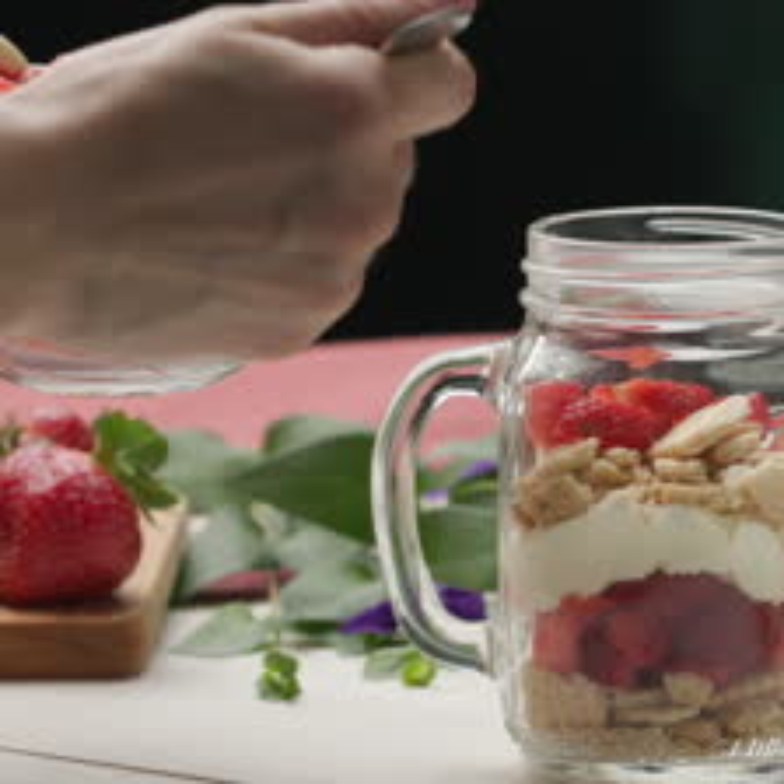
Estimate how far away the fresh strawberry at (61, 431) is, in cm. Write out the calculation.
Edges: (28, 423), (95, 442)
Real size ≈ 1.9 cm
Size in pixels = √((95 - 28)² + (442 - 423)²) = 70 px
Focal length ≈ 4450 px
Depth = focal length × real size / size in pixels = 4450 × 1.9 / 70 = 120.8 cm
